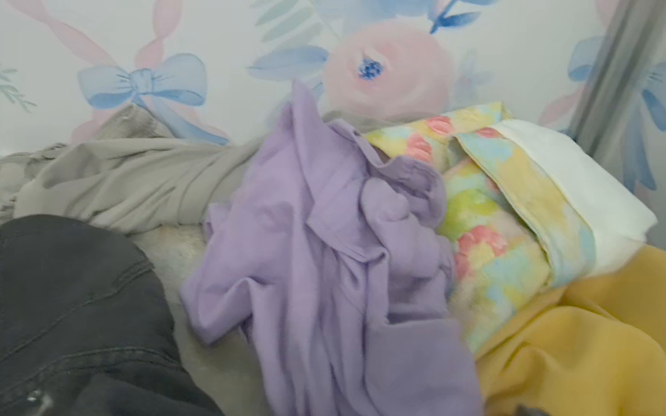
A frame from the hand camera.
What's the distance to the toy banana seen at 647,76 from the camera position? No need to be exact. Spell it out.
Not in the image.
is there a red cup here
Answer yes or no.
No.
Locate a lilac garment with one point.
325,267
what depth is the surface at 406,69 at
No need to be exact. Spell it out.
Fifty-two centimetres.
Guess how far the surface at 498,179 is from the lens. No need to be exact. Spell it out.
Thirty-eight centimetres.
